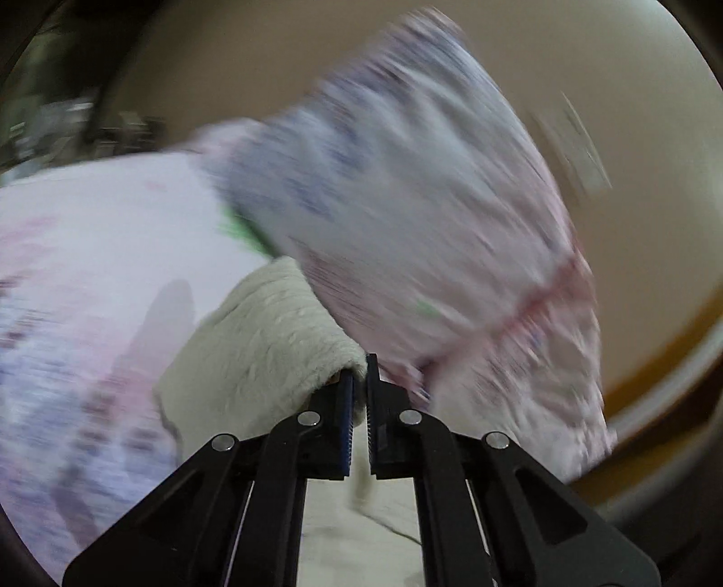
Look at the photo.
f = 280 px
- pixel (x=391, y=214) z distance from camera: 11.7 inches.
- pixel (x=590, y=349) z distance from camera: 13.4 inches.
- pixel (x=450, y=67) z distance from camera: 9.9 inches.
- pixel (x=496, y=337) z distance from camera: 15.9 inches.
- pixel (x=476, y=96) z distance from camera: 10.0 inches.
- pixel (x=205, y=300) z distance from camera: 9.0 inches.
